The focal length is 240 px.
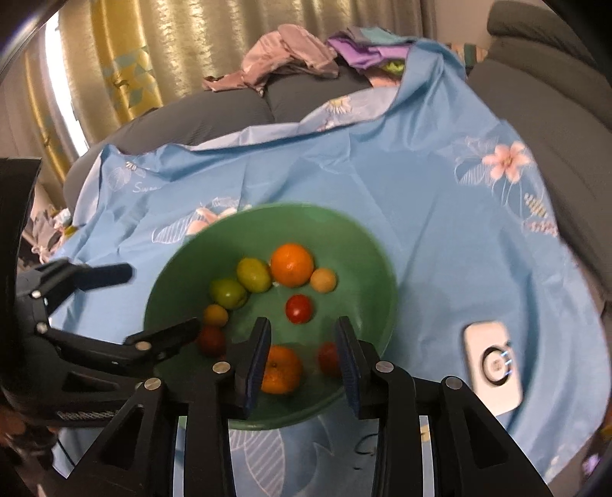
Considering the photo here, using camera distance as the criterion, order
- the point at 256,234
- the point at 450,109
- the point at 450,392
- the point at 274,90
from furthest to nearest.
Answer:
the point at 274,90
the point at 450,109
the point at 256,234
the point at 450,392

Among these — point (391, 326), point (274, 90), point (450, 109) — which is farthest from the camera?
point (274, 90)

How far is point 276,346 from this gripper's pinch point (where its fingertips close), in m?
0.065

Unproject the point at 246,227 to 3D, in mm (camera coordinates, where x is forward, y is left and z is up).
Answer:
(245, 63, 37)

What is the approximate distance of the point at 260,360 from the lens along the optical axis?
0.088m

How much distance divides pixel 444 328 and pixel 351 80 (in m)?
0.601

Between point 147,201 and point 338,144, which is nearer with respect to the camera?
point 338,144

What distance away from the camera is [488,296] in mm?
218

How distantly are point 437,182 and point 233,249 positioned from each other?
370 mm

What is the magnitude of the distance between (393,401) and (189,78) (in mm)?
1127

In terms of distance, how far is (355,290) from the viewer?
8.78 inches

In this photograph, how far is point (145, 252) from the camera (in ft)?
1.060

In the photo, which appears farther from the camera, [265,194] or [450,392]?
[265,194]

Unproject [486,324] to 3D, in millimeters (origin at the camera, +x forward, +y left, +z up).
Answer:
(180, -184, -62)

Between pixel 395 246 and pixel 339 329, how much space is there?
7.95 inches

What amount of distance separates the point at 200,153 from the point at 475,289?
620 millimetres

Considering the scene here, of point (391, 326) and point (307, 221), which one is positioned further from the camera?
point (307, 221)

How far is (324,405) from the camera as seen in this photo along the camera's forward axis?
0.345 feet

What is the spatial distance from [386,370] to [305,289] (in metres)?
0.176

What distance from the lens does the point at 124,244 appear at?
1.061 feet

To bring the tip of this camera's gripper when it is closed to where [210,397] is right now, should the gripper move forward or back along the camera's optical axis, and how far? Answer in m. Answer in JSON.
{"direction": "back", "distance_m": 0.069}

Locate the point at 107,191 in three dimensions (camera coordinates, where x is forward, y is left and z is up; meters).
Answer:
(0.457, 0.541, 0.194)

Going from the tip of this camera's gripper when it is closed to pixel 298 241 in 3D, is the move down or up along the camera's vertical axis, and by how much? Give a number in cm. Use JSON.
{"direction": "up", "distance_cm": 5.9}

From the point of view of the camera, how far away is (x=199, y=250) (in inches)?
8.99

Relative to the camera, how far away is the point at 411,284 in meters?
0.239

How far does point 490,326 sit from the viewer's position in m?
0.177

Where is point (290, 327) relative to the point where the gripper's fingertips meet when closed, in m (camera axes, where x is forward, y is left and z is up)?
(0.095, 0.015, -0.027)
